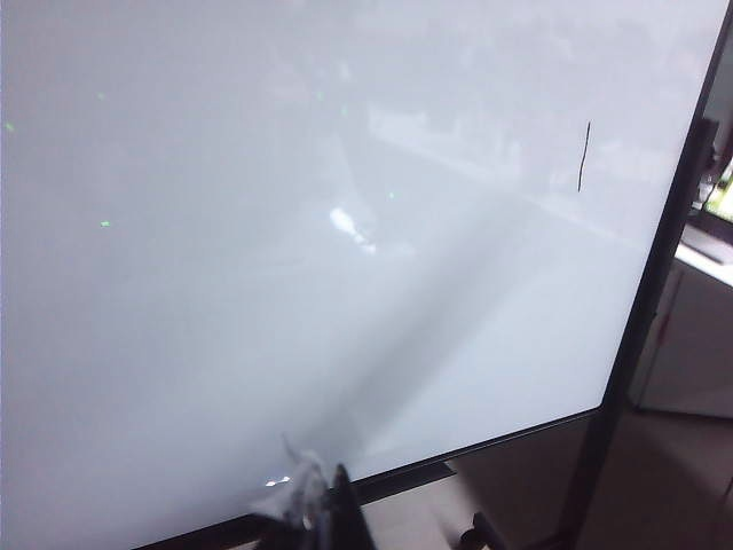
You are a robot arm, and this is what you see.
closer to camera: the spot at pixel 537,512 or the spot at pixel 515,329?
the spot at pixel 515,329
Quick check: how far is the spot at pixel 31,378 from the spot at pixel 211,198? Use inches.
9.2 inches
How far away from the viewer does the spot at pixel 99,305 sit? Use inches.
18.7 inches
Find the depth of the spot at pixel 331,197. Use inches.
20.4 inches
